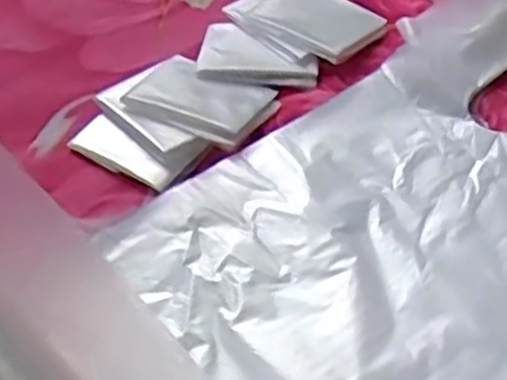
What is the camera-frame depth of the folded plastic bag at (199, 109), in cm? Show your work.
Edges: (141, 80), (262, 123)
Physical size parallel to the image plane ≈ 8.6 cm
Size in pixels = √((262 − 141)² + (123 − 80)²) = 128 px
Focal length ≈ 790 px
Depth = focal length × physical size ÷ size in pixels = 790 × 8.6 ÷ 128 = 53.1 cm
